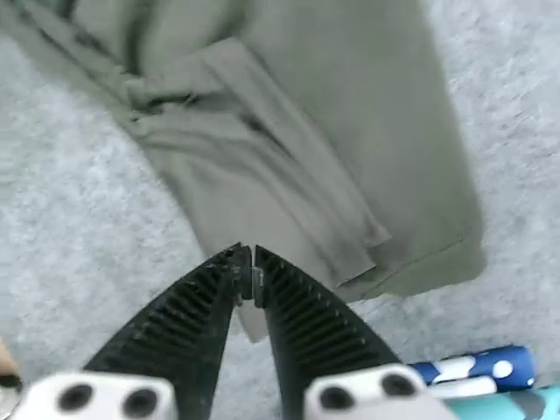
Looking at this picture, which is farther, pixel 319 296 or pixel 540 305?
pixel 540 305

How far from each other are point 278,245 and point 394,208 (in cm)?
6.2

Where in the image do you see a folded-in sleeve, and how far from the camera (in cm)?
[289, 157], 19.1 cm

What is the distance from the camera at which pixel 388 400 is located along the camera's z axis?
73 millimetres

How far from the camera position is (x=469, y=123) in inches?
7.31

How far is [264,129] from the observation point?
7.33 inches

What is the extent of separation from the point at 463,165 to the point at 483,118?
0.023 m

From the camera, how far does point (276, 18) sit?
166 mm

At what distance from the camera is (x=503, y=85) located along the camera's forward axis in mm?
178

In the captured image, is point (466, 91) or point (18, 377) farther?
point (18, 377)

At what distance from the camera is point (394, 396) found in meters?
0.074

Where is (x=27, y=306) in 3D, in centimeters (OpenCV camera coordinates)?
(-14.4, 5.9, 23.2)

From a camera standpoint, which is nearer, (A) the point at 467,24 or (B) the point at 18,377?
(A) the point at 467,24

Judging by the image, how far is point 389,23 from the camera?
0.167 meters

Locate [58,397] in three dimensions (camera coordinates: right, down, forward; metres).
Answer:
(-0.039, 0.034, 0.071)

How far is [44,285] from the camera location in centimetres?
22.5

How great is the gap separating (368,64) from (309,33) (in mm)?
29

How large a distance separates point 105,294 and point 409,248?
171 mm
